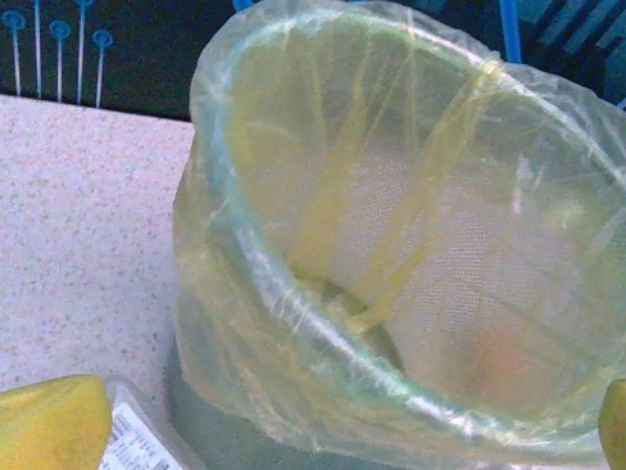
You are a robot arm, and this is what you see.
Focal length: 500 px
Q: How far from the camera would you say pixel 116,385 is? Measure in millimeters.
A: 345mm
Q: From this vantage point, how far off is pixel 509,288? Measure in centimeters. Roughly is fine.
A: 36cm
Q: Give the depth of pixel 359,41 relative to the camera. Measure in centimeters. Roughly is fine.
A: 30cm
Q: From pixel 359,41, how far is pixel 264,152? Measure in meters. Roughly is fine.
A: 0.09m
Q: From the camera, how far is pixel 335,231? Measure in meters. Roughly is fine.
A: 0.45m
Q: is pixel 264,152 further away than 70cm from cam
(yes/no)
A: No
